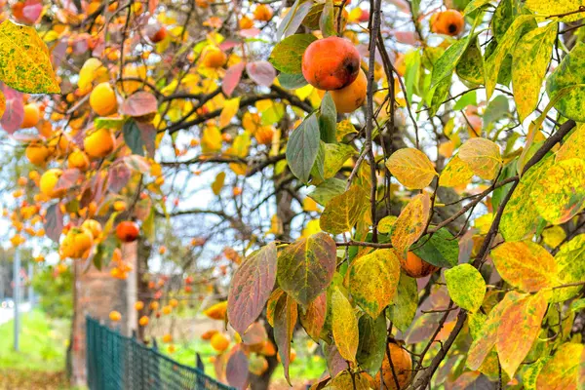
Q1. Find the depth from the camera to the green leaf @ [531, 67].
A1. 1.27 m

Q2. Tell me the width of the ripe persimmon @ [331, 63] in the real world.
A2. 0.07 m

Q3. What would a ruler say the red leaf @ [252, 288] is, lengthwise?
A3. 0.12 m

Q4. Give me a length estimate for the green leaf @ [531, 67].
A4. 0.12 m

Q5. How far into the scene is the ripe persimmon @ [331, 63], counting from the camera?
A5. 1.48 m

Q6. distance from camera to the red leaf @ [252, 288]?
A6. 1.33 m

